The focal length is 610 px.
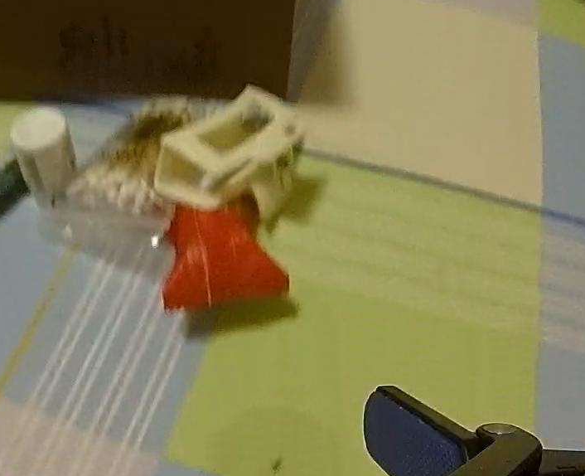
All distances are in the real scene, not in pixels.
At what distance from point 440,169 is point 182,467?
200 mm

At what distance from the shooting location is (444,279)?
28.6cm

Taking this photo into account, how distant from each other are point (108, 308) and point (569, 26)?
387 millimetres

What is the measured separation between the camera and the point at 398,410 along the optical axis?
0.12 m

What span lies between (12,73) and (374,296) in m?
0.23

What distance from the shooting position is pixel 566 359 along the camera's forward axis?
0.27 m

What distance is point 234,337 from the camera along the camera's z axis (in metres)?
0.26

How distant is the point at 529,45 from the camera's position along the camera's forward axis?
40.0cm

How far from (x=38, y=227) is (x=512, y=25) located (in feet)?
1.13

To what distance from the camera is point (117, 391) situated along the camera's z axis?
0.24 meters

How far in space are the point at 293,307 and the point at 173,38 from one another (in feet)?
0.48

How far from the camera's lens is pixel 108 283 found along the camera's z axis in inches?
10.52

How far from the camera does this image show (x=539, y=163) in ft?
1.10

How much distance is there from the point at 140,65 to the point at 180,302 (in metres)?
0.14

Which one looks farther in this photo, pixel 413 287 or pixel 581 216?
pixel 581 216

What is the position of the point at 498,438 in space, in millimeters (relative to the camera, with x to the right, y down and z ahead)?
(35, 32, 93)

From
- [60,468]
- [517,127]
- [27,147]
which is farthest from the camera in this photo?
[517,127]

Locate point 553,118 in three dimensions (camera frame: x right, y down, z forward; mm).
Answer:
(166, -73, 359)

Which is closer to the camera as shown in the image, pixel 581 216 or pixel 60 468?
pixel 60 468

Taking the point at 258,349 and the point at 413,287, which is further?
the point at 413,287

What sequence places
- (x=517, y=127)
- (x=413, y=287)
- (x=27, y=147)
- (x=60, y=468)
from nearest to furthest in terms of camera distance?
(x=60, y=468)
(x=27, y=147)
(x=413, y=287)
(x=517, y=127)

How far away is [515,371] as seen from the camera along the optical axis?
10.30 inches

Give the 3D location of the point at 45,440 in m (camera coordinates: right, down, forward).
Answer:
(-0.095, 0.081, 0.221)
